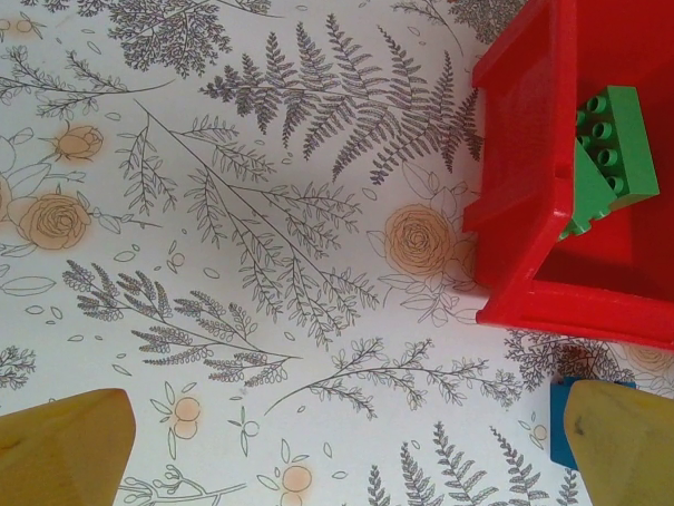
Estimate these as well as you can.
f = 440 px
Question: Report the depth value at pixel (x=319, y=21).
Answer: 24.7 centimetres

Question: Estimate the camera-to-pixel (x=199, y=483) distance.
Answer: 18.8 centimetres

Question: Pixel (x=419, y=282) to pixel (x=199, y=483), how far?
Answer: 13.8 centimetres

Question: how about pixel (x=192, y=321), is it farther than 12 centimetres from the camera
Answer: Yes

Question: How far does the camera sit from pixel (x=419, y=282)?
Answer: 22.6 centimetres

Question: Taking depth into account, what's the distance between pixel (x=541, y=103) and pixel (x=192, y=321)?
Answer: 18.6 centimetres

